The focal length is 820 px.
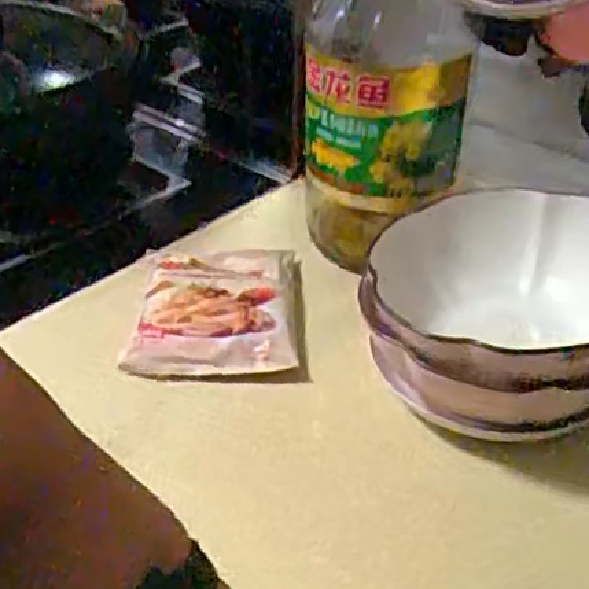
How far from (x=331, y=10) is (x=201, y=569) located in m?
0.569

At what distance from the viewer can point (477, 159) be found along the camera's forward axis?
931 mm

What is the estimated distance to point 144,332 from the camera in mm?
716

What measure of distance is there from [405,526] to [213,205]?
46.6cm

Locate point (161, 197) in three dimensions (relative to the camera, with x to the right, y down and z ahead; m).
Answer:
(-0.155, -0.113, 0.955)

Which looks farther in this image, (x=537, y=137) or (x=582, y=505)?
(x=537, y=137)

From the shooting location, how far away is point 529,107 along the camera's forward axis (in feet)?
2.711

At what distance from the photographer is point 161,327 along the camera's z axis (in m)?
0.721

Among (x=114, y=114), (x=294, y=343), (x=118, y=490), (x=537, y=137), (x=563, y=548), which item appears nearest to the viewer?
(x=118, y=490)

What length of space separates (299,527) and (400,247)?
0.247 meters

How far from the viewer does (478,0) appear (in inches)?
22.83

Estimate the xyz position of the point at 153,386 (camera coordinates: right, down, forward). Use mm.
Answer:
(-121, 79, 699)

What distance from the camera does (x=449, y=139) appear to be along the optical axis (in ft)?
2.296

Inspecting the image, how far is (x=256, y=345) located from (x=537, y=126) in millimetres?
380

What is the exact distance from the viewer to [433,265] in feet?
2.300

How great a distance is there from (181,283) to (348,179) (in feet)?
0.613

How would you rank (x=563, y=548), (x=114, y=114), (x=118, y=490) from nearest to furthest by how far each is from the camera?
(x=118, y=490) < (x=563, y=548) < (x=114, y=114)

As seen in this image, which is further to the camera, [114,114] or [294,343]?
[114,114]

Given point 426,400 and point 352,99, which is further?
point 352,99

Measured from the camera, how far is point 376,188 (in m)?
0.775

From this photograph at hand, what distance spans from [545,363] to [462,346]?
0.178ft

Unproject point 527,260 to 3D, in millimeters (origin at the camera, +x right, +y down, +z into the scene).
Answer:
(189, -28, 675)

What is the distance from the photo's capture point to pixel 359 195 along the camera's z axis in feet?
2.605
